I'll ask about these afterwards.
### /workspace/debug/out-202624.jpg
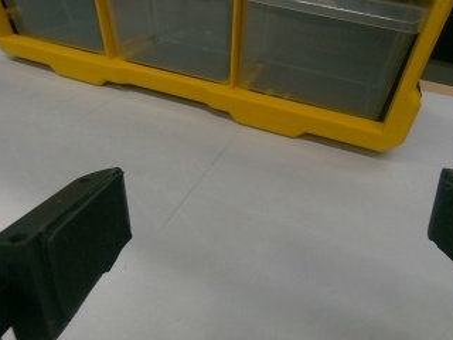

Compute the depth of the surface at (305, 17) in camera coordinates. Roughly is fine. about 20 centimeters
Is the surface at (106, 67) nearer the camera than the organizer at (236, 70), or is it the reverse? the organizer at (236, 70)
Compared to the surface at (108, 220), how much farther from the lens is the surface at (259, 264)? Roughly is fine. about 8 centimeters
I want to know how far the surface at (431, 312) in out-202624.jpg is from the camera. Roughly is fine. about 14 centimeters
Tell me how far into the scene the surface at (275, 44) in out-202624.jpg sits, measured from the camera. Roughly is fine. about 22 centimeters
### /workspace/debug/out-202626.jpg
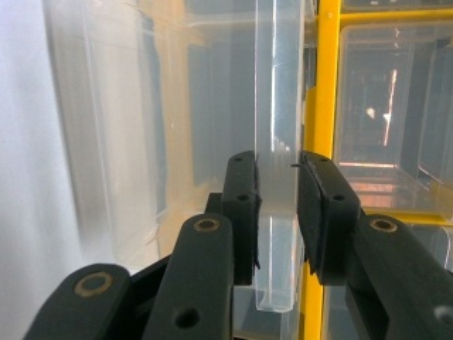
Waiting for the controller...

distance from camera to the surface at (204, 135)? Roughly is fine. about 21 centimeters
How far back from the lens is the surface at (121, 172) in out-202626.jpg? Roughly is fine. about 19 centimeters
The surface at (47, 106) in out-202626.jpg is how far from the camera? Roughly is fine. about 14 centimeters
